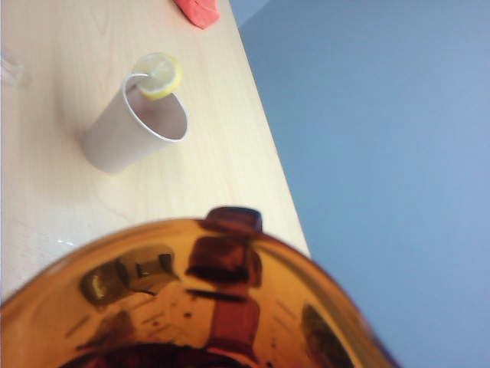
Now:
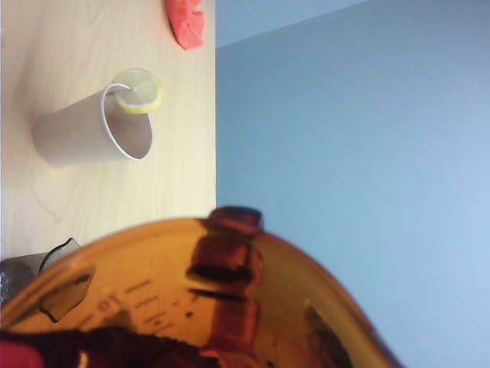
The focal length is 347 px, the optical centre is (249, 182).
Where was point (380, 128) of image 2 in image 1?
[442, 35]
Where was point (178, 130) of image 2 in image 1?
[220, 108]
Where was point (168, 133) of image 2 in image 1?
[210, 114]
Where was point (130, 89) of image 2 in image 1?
[148, 75]
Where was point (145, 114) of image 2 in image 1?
[171, 95]
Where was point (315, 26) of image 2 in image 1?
out of view
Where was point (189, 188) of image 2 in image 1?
[249, 161]
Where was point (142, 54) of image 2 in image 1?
[161, 47]
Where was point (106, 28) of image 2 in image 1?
[119, 33]
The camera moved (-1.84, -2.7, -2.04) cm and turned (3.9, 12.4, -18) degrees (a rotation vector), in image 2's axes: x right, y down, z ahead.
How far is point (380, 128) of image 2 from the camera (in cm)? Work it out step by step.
Match in image 1: (442, 35)
Lens distortion: small
Without the rotation = (442, 35) rotated by (-3.9, -12.4, 18) degrees = (379, 122)
Shift in y = 122 − 128 = -6 px, too small to triangulate
Depth by eye ≈ 184.9 cm
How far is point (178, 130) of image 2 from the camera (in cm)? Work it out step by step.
Match in image 1: (220, 108)
Lens distortion: small
Without the rotation = (220, 108) rotated by (-3.9, -12.4, 18) degrees = (166, 113)
Shift in y = 113 − 130 = -17 px
Pixels from centre = 113 − 182 = -69 px
Depth = (focal length × move down − pixels from centre × move ahead) ÷ shift = (347 × (-2.7) − (-69) × (-2.04)) ÷ (-17) = (-936.9 − 140.76) ÷ (-17) = -1077.66 ÷ (-17) = 63.4 cm
